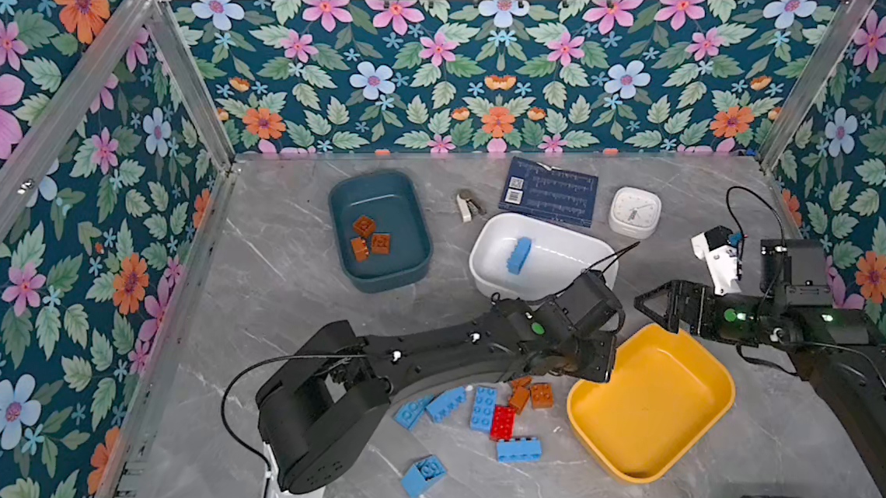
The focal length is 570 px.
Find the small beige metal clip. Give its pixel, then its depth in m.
(467, 200), 1.119 m
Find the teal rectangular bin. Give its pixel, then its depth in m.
(384, 239), 1.061 m
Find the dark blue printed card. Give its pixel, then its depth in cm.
(531, 187), 114.8 cm
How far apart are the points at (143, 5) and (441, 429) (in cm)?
83.6
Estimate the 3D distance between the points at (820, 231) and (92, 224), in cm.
126.6
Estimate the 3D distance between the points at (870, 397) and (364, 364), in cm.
44.5
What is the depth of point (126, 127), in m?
0.94
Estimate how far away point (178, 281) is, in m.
1.08
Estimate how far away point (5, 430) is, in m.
0.70
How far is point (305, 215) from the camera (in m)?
1.12
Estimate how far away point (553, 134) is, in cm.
121.8
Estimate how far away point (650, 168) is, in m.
1.22
